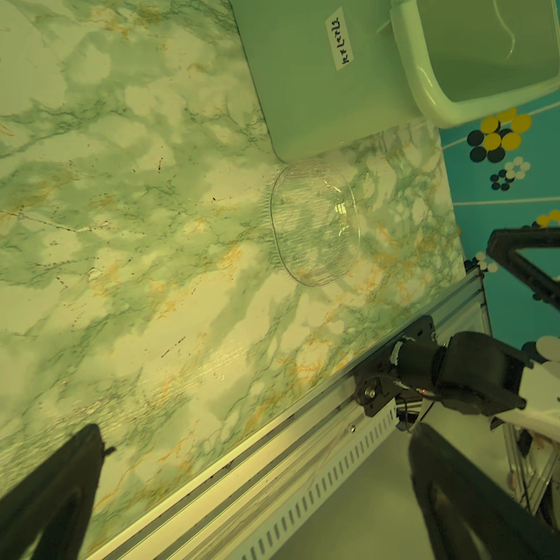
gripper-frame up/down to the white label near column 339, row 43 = 120 mm up
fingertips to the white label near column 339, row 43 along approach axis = 242 mm
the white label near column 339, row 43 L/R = right
